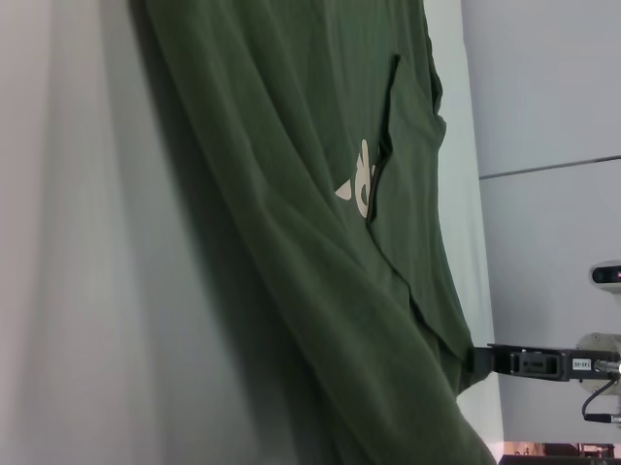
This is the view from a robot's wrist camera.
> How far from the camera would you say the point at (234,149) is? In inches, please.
8.0 inches
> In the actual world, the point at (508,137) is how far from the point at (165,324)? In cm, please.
81.1 centimeters
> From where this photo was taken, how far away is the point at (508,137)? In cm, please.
89.0 centimeters
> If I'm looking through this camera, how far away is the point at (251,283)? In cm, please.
22.6 centimeters
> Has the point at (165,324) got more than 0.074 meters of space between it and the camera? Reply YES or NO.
YES
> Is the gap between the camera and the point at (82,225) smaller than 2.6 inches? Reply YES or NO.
NO
